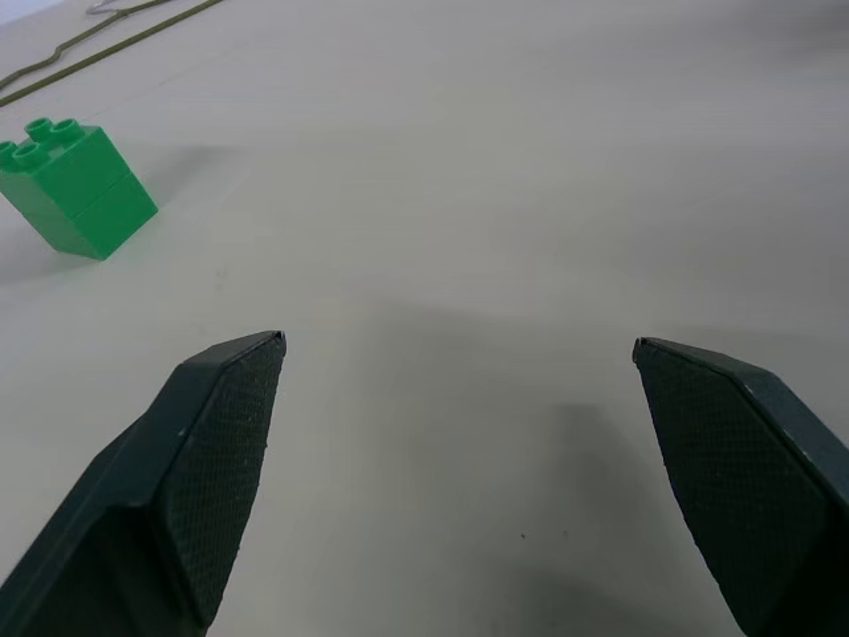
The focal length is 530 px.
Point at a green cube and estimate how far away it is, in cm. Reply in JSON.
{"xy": [77, 183], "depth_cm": 20.0}
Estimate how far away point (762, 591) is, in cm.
6.4
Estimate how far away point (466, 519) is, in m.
0.102
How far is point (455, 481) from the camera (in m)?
0.108
